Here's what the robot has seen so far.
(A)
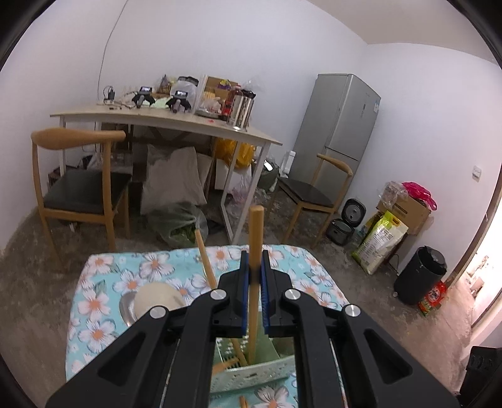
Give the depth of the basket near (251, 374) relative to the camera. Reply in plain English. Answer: Maybe 0.14 metres.
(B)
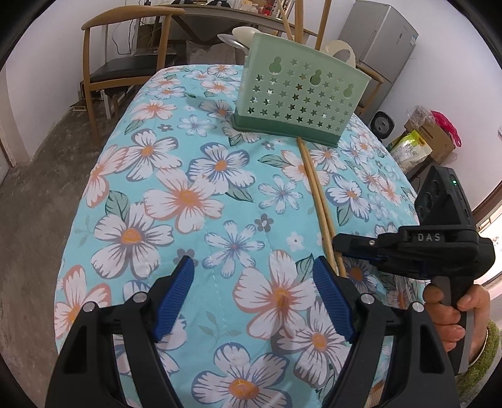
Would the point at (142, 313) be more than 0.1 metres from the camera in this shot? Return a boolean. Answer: False
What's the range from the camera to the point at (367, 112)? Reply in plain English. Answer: Close to 1.81 metres.
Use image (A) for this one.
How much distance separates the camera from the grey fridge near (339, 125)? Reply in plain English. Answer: Estimated at 1.68 metres.
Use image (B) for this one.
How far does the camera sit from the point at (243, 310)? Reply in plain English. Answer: Close to 0.13 metres.
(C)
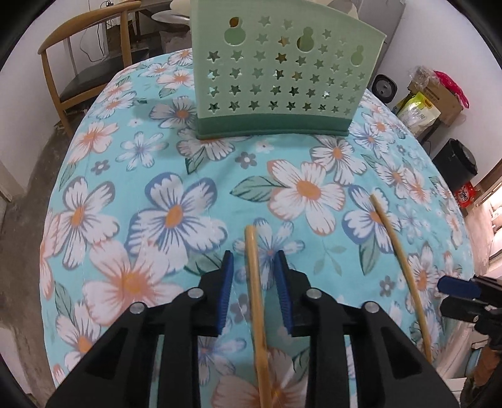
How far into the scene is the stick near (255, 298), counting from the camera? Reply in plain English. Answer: About 0.11 metres.
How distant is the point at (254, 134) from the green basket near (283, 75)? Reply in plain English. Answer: Estimated: 0.06 metres.
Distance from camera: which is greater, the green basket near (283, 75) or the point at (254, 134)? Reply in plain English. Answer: That's the point at (254, 134).
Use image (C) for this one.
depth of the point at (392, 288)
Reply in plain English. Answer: Around 0.12 metres.
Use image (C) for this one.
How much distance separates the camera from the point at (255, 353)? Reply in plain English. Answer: The depth is 0.09 metres.
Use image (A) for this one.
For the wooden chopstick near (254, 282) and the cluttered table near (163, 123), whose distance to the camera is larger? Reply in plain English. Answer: The more distant is the cluttered table.
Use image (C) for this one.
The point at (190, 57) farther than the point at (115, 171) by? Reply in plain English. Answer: 0.13 metres farther.
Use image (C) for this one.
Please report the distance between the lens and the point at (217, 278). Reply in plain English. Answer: 0.09 metres.
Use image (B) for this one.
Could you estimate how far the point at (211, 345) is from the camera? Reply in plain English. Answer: The point at (211, 345) sits about 0.11 metres away.
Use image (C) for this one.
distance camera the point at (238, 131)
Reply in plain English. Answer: Estimated at 0.17 metres.
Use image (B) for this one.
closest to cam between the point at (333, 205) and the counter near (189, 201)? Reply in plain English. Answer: The counter near (189, 201).
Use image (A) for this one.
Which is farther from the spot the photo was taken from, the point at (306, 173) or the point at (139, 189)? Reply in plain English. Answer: The point at (306, 173), by depth.
